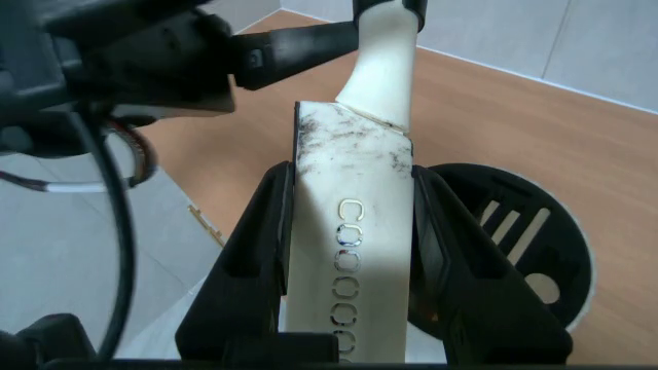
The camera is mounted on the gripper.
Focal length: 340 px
What is the depth value of point [452, 97]? Use cm. Format: JSON
=> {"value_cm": 64.7}
What is the depth value of point [245, 160]? Use cm. Format: JSON
=> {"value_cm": 63.2}
What is the depth value of point [156, 323]? Use cm. Format: JSON
=> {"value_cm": 128.9}
What is the depth value of point [207, 188]? Use cm. Format: JSON
=> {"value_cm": 60.1}
What is the depth value of point [570, 51]? Use cm. Format: JSON
=> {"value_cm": 55.1}
